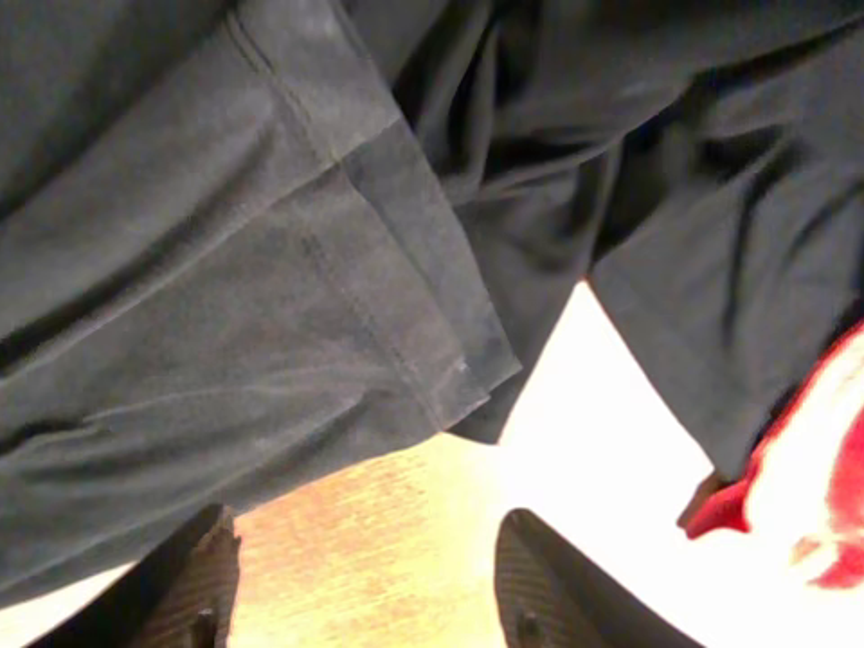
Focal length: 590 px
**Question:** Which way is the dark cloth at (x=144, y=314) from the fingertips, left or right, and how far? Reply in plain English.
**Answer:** From here, 3.1 inches to the left.

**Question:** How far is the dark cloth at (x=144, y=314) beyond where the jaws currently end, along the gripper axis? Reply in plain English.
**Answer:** Something like 4.6 inches.

